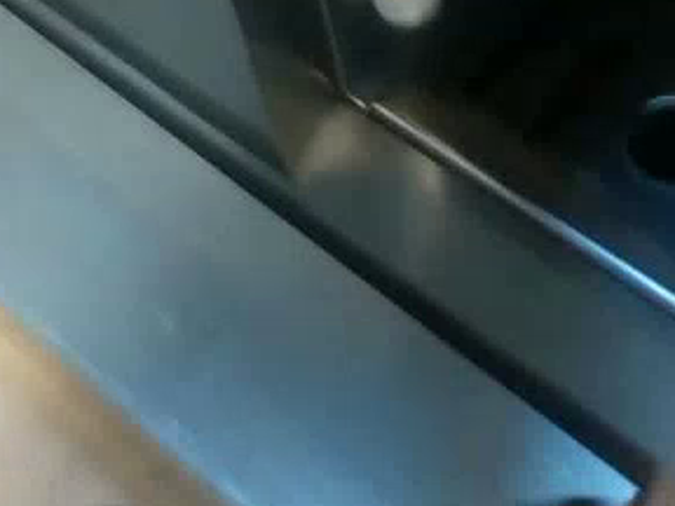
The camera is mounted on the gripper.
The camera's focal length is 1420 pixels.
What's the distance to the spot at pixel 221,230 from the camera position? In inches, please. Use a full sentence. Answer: Along the camera's viewing axis, the spot at pixel 221,230 is 11.8 inches out.
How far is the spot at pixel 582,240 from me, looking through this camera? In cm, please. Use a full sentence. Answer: The depth of the spot at pixel 582,240 is 28.0 centimetres.
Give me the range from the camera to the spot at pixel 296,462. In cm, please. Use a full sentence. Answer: Measured from the camera, the spot at pixel 296,462 is 27.6 centimetres away.
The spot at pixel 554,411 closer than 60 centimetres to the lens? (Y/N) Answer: Y.
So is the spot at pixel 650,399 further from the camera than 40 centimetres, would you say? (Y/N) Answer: N.
